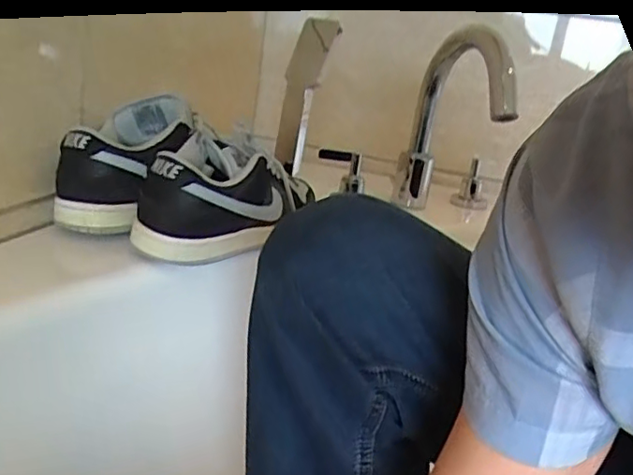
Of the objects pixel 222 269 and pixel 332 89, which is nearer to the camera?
pixel 222 269

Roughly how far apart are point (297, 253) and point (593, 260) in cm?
19.3

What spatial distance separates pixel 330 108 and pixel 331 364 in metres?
0.673

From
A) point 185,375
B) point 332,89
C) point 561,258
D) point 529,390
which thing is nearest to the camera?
point 561,258

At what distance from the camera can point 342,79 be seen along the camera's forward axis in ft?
3.176

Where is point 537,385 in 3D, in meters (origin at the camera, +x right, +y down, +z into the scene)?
(0.102, 0.068, 0.278)

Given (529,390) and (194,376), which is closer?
(529,390)

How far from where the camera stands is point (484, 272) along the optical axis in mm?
295

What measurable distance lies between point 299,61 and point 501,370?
55.7 cm

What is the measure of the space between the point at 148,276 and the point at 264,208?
133 millimetres

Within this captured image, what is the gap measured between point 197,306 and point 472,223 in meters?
0.537

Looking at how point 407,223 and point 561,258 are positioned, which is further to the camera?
point 407,223

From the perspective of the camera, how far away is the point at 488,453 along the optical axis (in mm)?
303

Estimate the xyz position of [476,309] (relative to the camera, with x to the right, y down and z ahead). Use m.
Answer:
(0.079, 0.036, 0.301)

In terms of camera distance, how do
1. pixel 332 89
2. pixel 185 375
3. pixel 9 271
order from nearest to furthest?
pixel 9 271, pixel 185 375, pixel 332 89

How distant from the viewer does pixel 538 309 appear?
0.872ft

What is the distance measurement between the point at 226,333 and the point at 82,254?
151 mm

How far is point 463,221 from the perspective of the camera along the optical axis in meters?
0.951

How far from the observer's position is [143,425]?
0.542m

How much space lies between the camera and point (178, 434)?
1.908 feet

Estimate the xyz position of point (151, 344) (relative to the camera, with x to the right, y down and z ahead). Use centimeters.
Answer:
(-14.1, 9.2, 51.7)

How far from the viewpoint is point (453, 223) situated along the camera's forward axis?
961mm

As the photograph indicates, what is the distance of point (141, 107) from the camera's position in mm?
618
